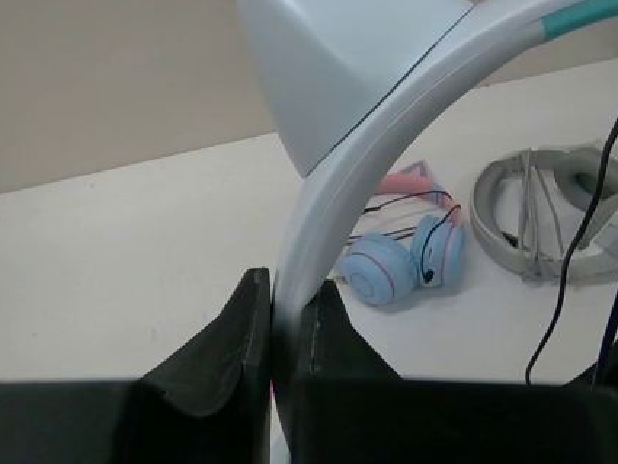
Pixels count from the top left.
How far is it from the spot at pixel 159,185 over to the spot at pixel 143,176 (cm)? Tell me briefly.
About 3.6 cm, straight-line.
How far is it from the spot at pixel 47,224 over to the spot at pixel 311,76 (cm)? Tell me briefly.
About 80.8 cm, straight-line.
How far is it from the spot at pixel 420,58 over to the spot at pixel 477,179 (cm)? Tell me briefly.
About 65.0 cm, straight-line.
